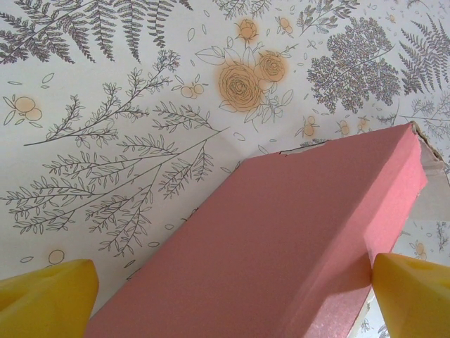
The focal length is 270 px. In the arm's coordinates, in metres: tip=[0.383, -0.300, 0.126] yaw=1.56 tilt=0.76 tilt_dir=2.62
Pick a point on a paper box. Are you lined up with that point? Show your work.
Paper box: pixel (272, 256)
Where the gripper would land, going straight down: (203, 259)
Offset right in the image ≈ 0.014 m
Offset up in the image ≈ 0.003 m
Image right, in the arm's axes = (cos(yaw), sin(yaw)) = (cos(1.56), sin(1.56)) = (0.011, 1.000)
Image up, in the arm's axes = (-sin(yaw), cos(yaw)) = (-1.000, 0.011)
Move = offset right × image right + offset up × image up = 0.014 × (0.011, 1.000) + 0.003 × (-1.000, 0.011) = (-0.003, 0.014) m
Target = tip + move = (0.383, -0.300) + (-0.003, 0.014) = (0.380, -0.286) m
Length of the move = √((-0.003)² + 0.014²) = 0.014 m
Lined up (within 0.02 m)? 0.014 < 0.02, so yes
